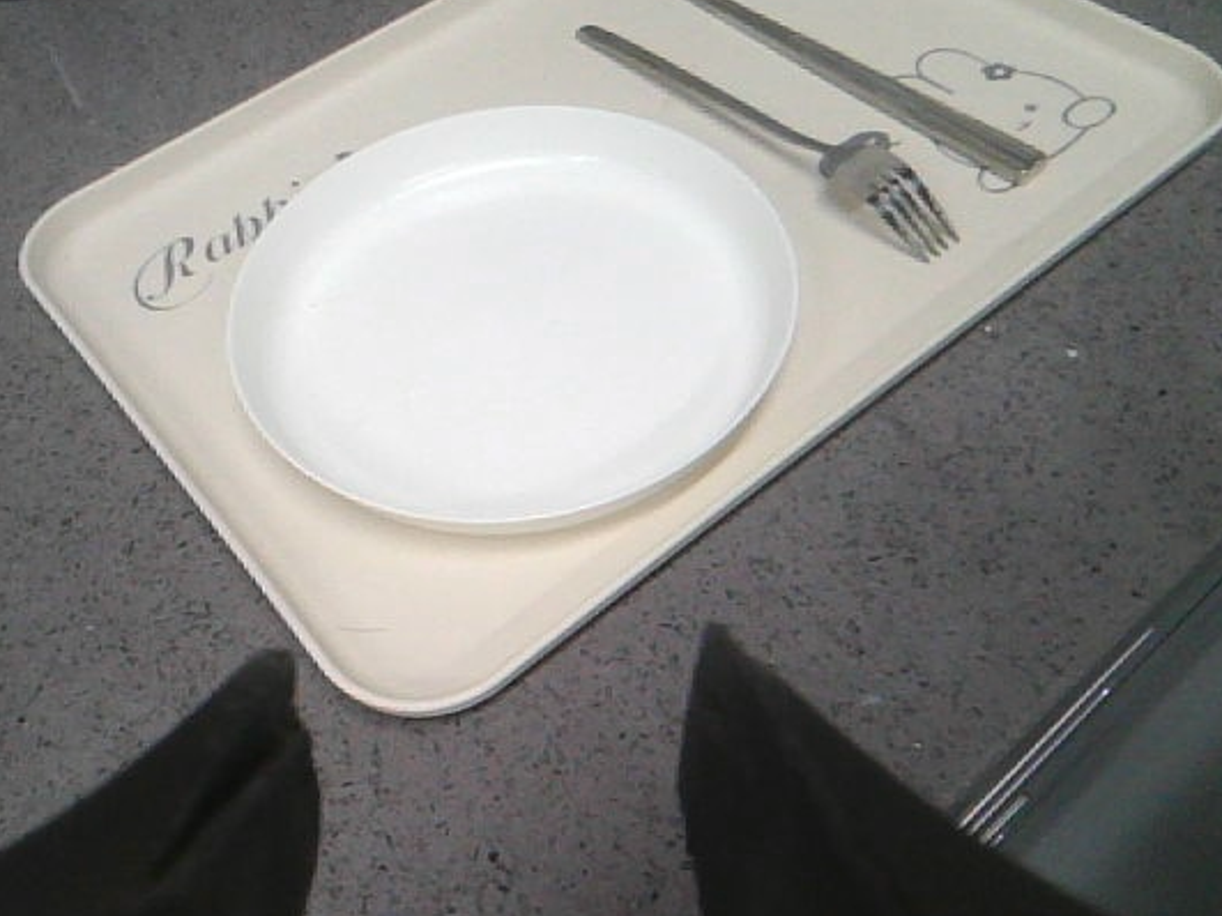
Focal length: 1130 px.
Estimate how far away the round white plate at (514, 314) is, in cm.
36.3
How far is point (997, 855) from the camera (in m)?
0.080
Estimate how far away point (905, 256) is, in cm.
37.5
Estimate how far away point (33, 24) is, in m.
0.529
